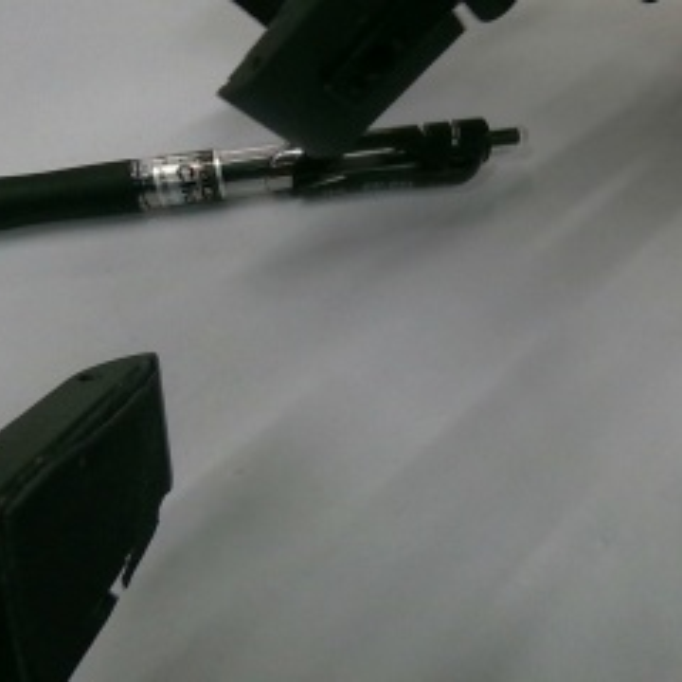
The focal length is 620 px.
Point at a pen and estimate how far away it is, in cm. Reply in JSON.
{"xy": [424, 154], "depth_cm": 15.2}
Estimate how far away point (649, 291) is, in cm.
14.8
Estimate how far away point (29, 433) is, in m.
0.063
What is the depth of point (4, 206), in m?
0.137
